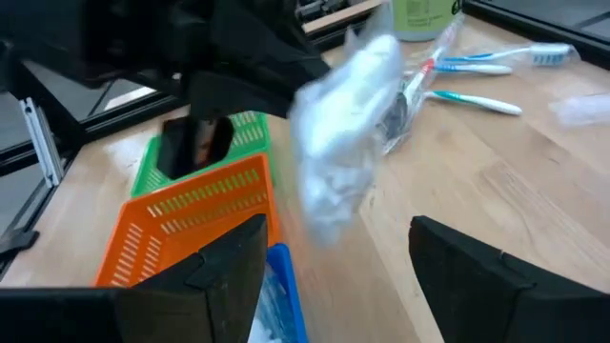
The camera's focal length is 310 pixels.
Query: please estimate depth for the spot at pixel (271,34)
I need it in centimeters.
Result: 13.5 centimeters.
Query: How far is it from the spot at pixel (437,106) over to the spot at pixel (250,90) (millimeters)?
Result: 277 millimeters.
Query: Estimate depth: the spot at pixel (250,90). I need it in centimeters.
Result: 14.3 centimeters.
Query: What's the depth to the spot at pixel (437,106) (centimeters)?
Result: 35.3 centimeters.
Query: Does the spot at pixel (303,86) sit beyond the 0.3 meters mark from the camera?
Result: No.
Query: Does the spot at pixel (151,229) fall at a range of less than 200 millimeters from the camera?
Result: No.
